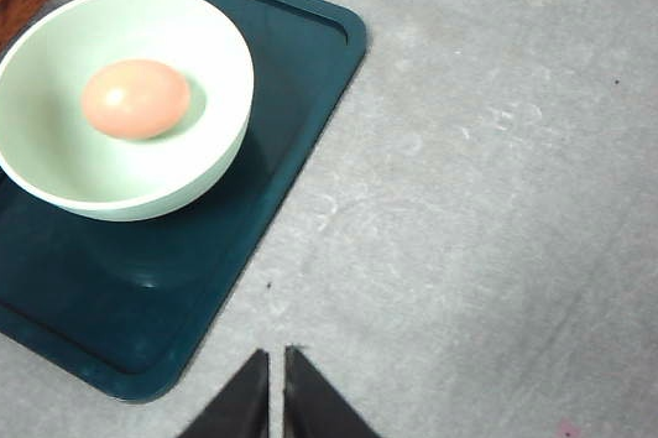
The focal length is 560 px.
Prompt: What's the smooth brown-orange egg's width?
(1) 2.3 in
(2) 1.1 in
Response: 1

